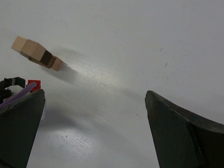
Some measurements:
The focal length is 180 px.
> Along the line the hand is pointing, how far ahead of the fingertips does the tower @ x=36, y=53 lie? Measure in millimeters.
Approx. 176 mm.
> Estimate the left/right move needed to align the gripper with the tower @ x=36, y=53. Measure in millimeters.
About 127 mm to the left.
